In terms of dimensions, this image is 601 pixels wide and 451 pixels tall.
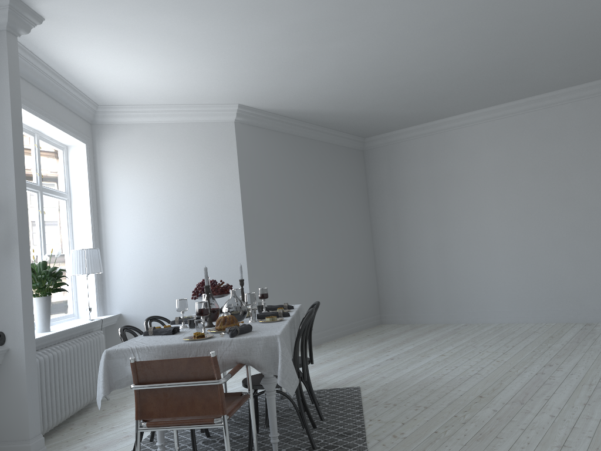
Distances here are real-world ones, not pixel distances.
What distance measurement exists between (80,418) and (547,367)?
14.6 ft

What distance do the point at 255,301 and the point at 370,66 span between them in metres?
3.30

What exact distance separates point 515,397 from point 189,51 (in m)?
4.21

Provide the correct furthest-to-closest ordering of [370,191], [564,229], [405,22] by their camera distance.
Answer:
[370,191] → [564,229] → [405,22]

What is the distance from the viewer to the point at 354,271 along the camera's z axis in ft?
28.9

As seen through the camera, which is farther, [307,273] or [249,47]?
[307,273]

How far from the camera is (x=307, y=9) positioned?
4.38m

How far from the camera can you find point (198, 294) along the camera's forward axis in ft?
14.8

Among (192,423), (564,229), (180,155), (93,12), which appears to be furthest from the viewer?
(564,229)

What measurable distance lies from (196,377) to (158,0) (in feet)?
9.49

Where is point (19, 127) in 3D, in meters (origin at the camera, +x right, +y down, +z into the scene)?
(-2.10, -0.73, 3.89)

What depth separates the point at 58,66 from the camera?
505 centimetres

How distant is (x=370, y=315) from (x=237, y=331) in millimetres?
6250

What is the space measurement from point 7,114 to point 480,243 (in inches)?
268

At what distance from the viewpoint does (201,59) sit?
5205 mm

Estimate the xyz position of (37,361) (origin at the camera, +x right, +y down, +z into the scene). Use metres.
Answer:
(-2.07, 1.07, 4.09)

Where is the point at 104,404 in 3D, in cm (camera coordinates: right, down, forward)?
(-198, 181, 525)

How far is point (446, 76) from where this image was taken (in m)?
6.44

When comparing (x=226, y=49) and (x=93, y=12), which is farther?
(x=226, y=49)

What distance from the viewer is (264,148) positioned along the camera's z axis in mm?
7266

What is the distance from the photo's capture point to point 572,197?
751 cm

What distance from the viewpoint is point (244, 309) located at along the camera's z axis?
389cm

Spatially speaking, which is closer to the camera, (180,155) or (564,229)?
(180,155)
